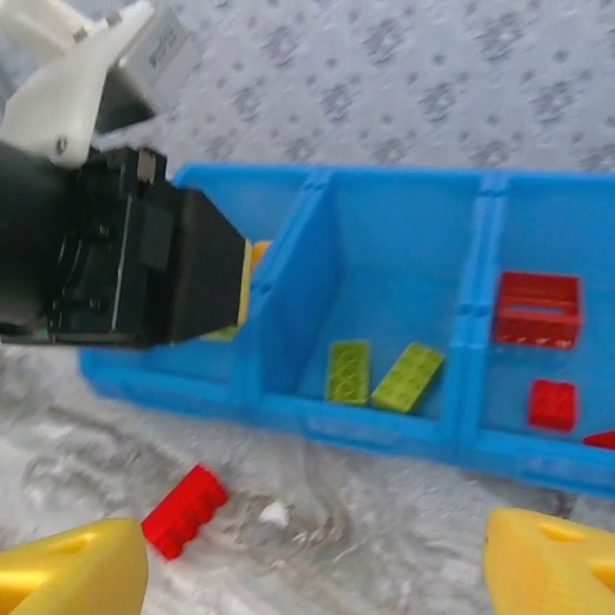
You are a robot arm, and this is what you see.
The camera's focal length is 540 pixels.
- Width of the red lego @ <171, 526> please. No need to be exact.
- Approximately 31 mm.
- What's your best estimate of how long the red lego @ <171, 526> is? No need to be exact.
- Approximately 60 mm.
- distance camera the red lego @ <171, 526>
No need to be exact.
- Approximately 369 mm.
